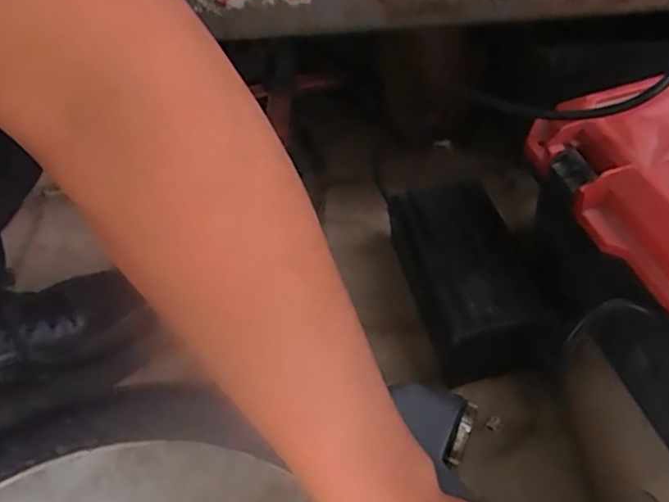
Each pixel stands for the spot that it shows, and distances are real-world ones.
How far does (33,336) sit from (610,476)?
0.435 metres

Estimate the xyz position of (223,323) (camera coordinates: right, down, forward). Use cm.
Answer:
(-4.2, 2.7, 24.1)

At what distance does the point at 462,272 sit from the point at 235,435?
0.715 ft

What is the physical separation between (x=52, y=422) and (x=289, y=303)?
0.691ft

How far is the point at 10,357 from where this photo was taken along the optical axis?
470 millimetres

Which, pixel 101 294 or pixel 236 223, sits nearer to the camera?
pixel 236 223

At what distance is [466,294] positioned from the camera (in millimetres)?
474

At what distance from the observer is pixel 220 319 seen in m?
0.240

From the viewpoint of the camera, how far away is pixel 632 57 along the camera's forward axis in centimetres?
54.1

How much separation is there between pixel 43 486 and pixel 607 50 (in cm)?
57.4

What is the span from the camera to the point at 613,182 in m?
0.404

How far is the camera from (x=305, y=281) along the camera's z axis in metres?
0.248

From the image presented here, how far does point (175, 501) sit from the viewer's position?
1.485 ft

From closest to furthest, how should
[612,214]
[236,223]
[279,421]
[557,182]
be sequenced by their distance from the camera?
[236,223]
[279,421]
[612,214]
[557,182]

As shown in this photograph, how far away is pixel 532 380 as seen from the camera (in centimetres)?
47.8

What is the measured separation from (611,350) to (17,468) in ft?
1.328

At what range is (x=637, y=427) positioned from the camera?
450mm

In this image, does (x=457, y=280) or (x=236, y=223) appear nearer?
(x=236, y=223)

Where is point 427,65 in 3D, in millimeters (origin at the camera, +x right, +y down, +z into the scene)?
(97, -192, 636)

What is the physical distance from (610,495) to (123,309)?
404mm

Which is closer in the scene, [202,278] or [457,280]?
[202,278]

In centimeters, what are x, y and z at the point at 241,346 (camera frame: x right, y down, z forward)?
(-3.6, 3.7, 24.5)

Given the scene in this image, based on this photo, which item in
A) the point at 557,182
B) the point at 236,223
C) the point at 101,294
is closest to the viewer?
the point at 236,223
